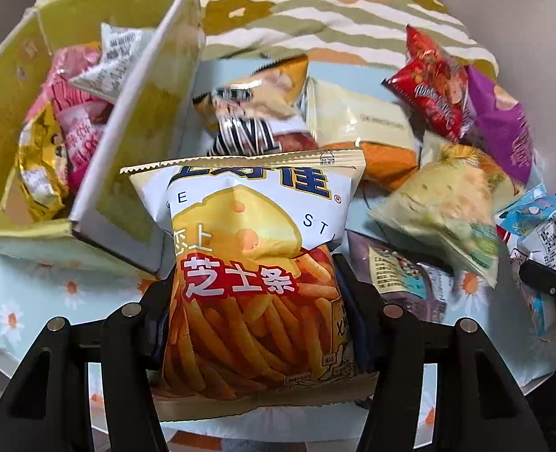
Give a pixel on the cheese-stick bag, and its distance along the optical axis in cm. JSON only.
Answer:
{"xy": [252, 254], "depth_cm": 9.1}

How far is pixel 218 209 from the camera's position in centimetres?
9.6

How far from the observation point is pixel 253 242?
9.2 cm

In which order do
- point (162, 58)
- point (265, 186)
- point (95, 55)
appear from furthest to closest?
point (95, 55) → point (162, 58) → point (265, 186)

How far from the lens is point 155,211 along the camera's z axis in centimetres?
10.5

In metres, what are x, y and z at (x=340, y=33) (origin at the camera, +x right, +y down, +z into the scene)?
(0.177, -0.504, 0.579)

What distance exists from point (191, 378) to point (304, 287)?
0.153 feet

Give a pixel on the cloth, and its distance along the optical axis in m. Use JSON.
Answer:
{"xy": [44, 289], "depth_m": 0.191}

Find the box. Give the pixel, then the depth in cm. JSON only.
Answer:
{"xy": [44, 166], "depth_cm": 17.5}

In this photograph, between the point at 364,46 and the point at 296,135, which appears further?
the point at 364,46

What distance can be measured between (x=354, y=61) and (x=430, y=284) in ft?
1.886

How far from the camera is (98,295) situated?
0.199 metres

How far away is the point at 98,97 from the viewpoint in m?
0.209

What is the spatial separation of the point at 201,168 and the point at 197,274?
45 mm

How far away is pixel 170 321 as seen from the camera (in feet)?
0.252

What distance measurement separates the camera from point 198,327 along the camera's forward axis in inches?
2.91

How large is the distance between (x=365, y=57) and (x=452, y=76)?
0.403 meters

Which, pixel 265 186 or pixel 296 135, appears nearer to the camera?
pixel 265 186

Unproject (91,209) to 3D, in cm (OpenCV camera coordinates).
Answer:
(-8.5, -0.5, 10.3)

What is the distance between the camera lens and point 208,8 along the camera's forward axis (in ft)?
2.028
